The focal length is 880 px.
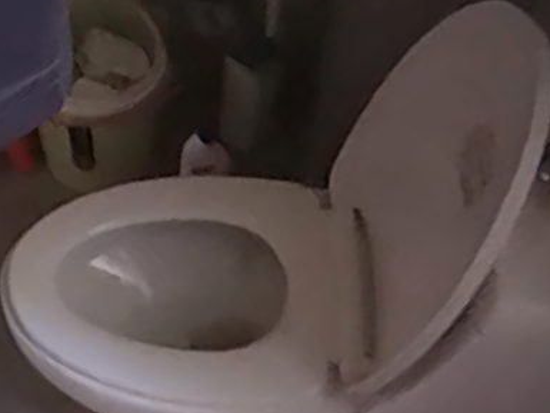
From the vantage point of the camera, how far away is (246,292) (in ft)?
3.834

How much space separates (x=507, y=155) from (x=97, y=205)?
542mm

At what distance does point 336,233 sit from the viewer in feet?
3.836

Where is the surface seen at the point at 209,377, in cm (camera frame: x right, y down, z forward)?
(-8.1, 21.1, 107.9)

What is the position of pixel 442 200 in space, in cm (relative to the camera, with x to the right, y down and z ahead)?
(26.3, -0.9, 141.8)

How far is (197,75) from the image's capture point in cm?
153.2

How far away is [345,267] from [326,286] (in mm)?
34

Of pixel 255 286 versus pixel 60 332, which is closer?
pixel 60 332

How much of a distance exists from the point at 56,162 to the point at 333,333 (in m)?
0.728

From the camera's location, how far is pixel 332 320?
112.4cm

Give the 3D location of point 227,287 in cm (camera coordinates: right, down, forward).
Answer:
(-6.4, 10.9, 117.2)

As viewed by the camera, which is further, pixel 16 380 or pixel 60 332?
pixel 16 380

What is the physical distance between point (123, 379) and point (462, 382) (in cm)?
39.2

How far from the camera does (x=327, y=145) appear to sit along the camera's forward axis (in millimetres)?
1735

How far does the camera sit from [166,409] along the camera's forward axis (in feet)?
3.428

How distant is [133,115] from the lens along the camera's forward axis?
1.551m

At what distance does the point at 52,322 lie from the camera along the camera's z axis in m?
1.066

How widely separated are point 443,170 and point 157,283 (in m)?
0.501

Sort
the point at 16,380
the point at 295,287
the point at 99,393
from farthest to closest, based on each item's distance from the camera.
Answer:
1. the point at 16,380
2. the point at 295,287
3. the point at 99,393

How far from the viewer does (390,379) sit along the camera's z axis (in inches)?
39.93

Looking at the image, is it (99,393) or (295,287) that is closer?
(99,393)

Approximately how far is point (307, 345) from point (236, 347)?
91 millimetres

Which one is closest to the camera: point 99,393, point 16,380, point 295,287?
point 99,393
